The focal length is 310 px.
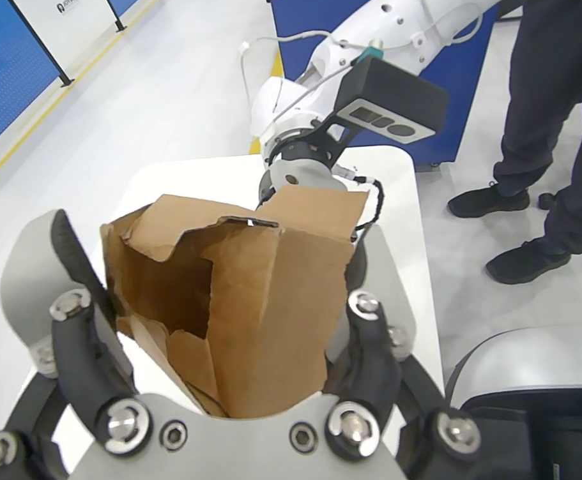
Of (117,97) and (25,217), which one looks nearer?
(25,217)

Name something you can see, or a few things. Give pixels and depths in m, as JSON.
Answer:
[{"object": "blue cabinet", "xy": [348, 0], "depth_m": 0.834}]

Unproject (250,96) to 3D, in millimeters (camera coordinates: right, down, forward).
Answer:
(-260, -960, 1974)

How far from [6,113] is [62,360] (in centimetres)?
341.8

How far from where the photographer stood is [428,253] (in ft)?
3.962

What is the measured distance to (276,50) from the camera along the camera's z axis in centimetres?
226.8

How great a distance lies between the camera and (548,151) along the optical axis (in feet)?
3.221

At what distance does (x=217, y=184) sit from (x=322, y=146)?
1.190 feet

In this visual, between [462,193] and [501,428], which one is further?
[462,193]

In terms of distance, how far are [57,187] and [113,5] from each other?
9.828 ft

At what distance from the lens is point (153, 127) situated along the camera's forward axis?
197.3 cm

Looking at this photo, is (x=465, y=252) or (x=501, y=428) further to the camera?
(x=465, y=252)

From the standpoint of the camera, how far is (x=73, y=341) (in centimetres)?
7.0

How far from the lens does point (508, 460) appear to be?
644 millimetres

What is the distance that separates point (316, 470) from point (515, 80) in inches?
40.66

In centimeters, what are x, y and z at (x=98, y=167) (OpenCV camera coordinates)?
(-127.0, -48.0, 182.2)

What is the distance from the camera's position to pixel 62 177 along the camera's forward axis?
72.33 inches

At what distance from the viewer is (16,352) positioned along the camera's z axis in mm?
1174
